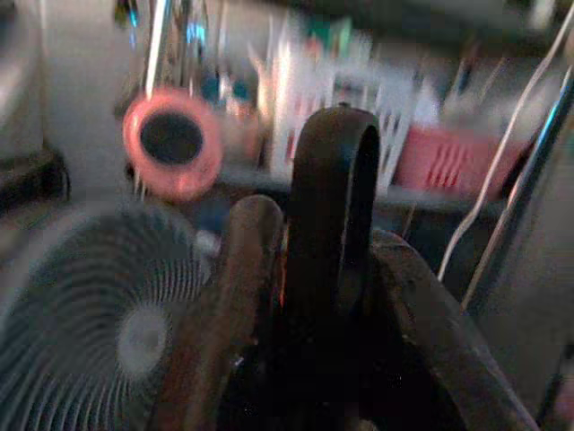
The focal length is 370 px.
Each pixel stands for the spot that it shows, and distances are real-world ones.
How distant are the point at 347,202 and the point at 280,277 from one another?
1.9cm

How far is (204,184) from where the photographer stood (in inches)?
21.06

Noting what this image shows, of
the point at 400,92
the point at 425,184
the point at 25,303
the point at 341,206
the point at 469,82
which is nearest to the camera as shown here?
the point at 341,206

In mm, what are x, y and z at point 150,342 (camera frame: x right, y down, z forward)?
(-124, 115, 317)

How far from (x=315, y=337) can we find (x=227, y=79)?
0.703 m

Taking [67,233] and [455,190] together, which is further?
[455,190]

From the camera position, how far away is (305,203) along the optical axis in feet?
0.210

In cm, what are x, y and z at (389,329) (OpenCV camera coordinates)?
(1.7, 2.0, 6.2)

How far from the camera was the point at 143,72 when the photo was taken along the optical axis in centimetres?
48.4

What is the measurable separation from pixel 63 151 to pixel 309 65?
0.623m

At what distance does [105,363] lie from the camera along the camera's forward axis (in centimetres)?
27.9

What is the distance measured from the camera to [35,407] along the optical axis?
8.79 inches

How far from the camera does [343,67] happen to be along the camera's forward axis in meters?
0.521

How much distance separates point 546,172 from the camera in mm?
730

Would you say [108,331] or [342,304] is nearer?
[342,304]

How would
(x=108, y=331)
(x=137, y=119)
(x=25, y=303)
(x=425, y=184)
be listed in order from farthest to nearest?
(x=425, y=184), (x=137, y=119), (x=108, y=331), (x=25, y=303)

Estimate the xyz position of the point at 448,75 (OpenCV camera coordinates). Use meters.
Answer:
(0.401, -0.345, 0.899)

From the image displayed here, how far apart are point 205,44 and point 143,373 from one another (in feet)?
2.125

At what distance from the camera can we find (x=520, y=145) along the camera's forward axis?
2.333ft

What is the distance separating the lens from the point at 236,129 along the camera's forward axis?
0.559 meters

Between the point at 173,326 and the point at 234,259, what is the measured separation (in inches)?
12.38

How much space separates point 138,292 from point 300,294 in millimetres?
294
